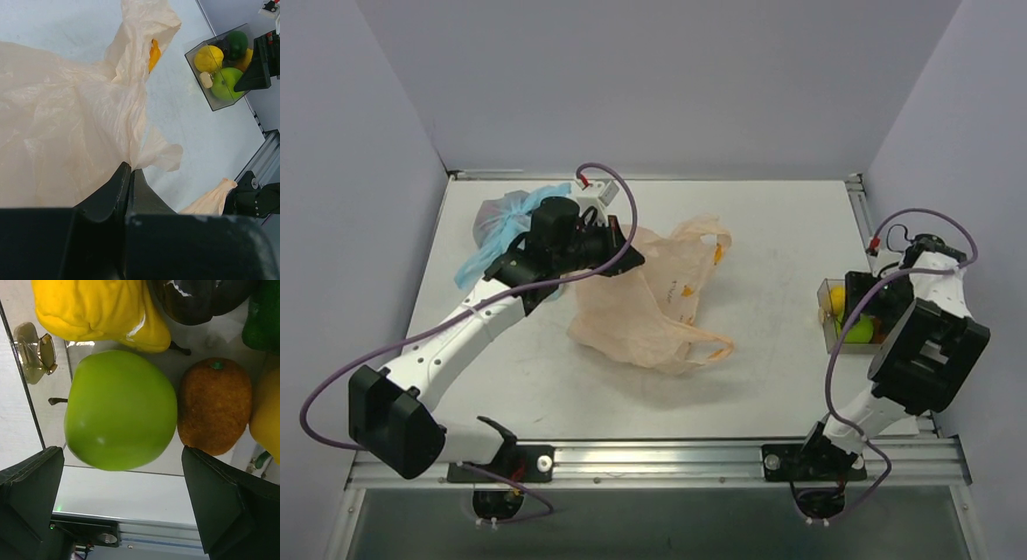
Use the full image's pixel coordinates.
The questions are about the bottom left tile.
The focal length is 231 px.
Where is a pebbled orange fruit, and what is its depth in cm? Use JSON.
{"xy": [214, 405], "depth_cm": 13.4}
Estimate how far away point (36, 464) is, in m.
0.109
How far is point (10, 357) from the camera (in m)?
0.194
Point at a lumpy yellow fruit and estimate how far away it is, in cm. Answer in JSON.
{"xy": [94, 308], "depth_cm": 10.2}
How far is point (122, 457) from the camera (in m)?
0.132
